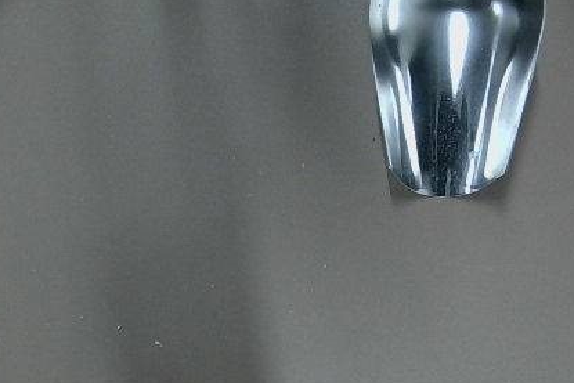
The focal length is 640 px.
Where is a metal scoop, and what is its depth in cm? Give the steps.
Location: (455, 17)
Edges: (375, 72), (533, 72)
Size in the image = 533 − 375 = 158 px
Physical size ≈ 9.1 cm
Distance = focal length × physical size / size in the image = 640 × 9.1 / 158 = 36.9 cm
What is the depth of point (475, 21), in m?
0.36
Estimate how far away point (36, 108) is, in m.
0.40
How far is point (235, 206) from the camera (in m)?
0.40
